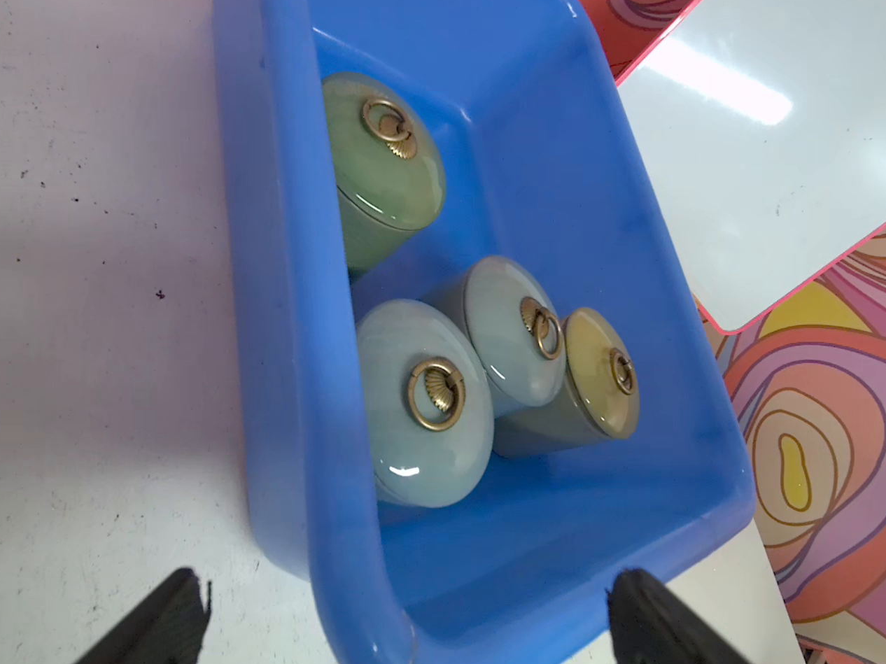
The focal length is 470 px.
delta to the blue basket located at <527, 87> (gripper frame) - right: 10.9 cm, up: 8.0 cm and forward: 40.7 cm
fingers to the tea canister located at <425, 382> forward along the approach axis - 8.8 cm
